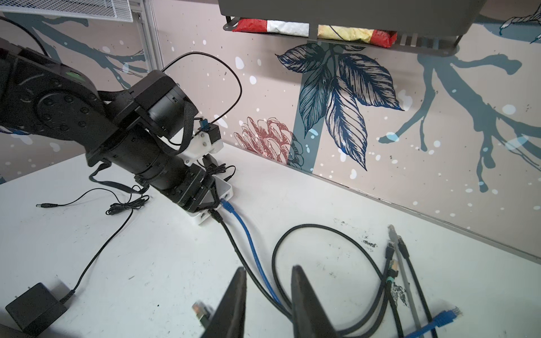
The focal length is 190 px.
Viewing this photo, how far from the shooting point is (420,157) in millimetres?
452

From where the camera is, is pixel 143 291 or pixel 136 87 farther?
pixel 143 291

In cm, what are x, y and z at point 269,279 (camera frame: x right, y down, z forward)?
(0.0, 17.8, 31.7)

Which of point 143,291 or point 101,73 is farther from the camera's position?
point 101,73

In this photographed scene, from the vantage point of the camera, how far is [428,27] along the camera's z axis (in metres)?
0.245

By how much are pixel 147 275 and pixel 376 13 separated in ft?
1.638

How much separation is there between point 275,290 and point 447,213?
468 mm

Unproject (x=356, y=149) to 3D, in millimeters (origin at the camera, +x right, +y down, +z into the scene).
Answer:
(237, -42, 515)

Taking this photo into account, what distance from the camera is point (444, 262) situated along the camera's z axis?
37.0cm

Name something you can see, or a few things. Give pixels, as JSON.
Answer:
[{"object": "loose cables", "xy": [392, 263]}]

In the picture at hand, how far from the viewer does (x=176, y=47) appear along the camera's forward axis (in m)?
0.651

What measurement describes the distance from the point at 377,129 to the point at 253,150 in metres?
0.388

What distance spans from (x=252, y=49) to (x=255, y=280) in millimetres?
535

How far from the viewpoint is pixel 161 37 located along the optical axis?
66.2 centimetres

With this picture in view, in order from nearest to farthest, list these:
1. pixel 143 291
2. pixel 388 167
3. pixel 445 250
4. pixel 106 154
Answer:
pixel 106 154
pixel 143 291
pixel 445 250
pixel 388 167

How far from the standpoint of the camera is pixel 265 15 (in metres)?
0.328

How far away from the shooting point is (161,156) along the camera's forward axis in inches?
10.72

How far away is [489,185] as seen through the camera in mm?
409
